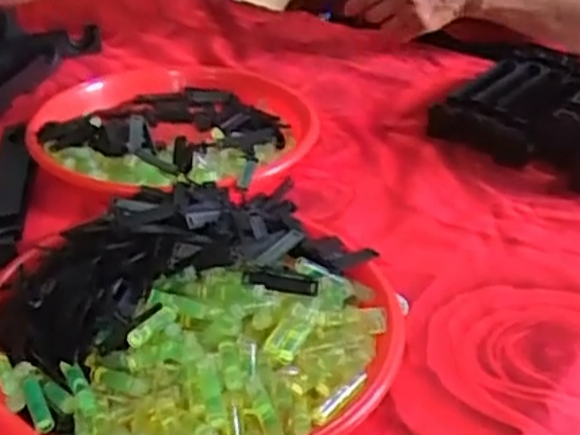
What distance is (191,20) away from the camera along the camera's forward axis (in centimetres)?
102.5

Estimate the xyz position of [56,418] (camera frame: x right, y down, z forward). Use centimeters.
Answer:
(-12.5, 10.8, 41.7)

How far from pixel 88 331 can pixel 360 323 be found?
15.7cm

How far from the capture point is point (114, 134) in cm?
64.1

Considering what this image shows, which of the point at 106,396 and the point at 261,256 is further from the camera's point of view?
the point at 261,256

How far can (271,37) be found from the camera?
3.005 ft

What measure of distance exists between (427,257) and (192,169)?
0.624ft

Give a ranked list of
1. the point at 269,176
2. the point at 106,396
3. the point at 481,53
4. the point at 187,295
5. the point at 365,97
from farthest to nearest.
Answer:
the point at 481,53 → the point at 365,97 → the point at 269,176 → the point at 187,295 → the point at 106,396

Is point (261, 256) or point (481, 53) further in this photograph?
point (481, 53)

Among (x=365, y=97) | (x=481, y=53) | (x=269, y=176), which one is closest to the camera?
(x=269, y=176)

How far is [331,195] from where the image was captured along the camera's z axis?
2.121 ft

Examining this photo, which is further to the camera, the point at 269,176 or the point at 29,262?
the point at 269,176

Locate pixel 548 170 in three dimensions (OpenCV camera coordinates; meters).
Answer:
(0.226, -0.041, 0.703)

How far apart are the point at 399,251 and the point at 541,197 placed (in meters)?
0.154

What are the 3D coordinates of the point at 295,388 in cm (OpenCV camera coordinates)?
(0.3, 9.3, 43.0)

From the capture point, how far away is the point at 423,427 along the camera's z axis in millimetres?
441

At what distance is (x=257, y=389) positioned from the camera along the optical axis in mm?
418

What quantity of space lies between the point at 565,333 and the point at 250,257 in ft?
0.686

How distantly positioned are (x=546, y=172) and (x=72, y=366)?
45.2 centimetres

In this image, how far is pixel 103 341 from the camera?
0.440 m

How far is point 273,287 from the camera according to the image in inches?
18.71

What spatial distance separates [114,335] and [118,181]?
190 mm

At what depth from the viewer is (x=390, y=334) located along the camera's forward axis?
468 mm
